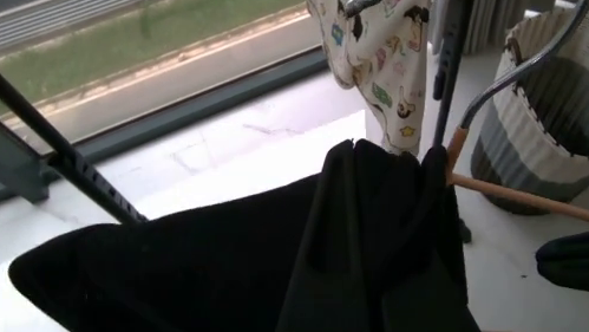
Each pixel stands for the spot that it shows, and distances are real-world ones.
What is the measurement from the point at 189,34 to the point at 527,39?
107.9cm

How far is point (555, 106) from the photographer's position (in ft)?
3.82

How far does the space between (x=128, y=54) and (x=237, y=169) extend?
0.54 m

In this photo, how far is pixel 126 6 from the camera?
4.006ft

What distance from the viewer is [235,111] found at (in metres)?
1.56

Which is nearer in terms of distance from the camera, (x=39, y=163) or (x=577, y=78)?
(x=577, y=78)

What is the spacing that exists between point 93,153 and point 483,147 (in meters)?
1.37

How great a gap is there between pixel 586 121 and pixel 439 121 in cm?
51.8

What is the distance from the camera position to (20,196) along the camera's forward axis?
1469 millimetres

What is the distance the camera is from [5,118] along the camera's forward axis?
4.466 feet

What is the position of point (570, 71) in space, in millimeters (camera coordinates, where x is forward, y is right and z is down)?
(1081, 815, -279)

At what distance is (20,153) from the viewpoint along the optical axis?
1.39 m

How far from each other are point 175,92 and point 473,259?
4.001 feet

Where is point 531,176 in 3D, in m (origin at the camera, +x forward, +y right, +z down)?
(0.897, 0.574, 0.027)

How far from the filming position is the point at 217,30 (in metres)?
1.41

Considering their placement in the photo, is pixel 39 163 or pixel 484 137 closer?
pixel 484 137

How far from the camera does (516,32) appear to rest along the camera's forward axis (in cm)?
95.3

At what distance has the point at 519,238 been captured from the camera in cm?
110.1

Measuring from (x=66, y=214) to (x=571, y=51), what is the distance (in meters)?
1.71

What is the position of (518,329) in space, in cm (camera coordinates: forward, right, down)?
(97.4, 58.9, 43.1)

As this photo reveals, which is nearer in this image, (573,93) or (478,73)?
(573,93)
